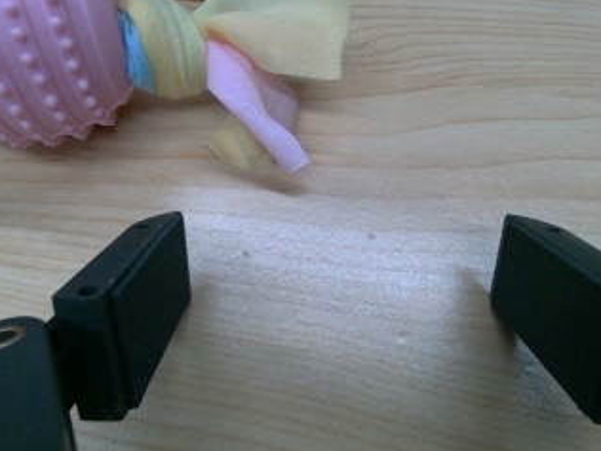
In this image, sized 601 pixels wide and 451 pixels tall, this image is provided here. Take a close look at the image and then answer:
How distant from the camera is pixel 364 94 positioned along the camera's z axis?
0.13 m

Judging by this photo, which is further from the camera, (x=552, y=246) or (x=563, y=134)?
(x=563, y=134)

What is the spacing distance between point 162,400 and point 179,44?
0.283 ft

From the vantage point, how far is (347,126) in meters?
0.13

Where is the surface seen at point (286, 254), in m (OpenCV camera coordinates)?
(-0.004, 0.007, 0.107)

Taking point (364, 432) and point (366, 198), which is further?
point (366, 198)

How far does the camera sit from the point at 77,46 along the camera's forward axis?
0.09 metres

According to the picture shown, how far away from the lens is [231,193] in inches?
4.56

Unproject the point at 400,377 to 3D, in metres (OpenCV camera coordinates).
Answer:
(0.023, 0.034, 0.093)

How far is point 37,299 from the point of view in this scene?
10.3 cm

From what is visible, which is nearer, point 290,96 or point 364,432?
point 364,432

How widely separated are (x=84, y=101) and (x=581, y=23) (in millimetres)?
168

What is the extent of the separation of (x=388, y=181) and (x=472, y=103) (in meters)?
0.04

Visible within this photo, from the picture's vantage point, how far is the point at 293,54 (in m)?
0.11

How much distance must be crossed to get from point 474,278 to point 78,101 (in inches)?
4.15

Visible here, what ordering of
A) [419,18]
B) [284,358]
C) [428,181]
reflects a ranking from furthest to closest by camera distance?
[419,18] → [428,181] → [284,358]

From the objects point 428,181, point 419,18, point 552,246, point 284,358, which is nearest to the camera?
point 552,246

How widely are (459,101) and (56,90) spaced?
0.11 m

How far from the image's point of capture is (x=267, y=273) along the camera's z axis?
10.5 centimetres

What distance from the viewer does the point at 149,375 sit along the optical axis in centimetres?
7.2

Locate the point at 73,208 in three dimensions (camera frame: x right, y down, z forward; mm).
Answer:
(-62, -5, 114)

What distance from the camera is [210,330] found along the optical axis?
9.8 centimetres

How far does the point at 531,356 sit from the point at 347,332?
43 mm
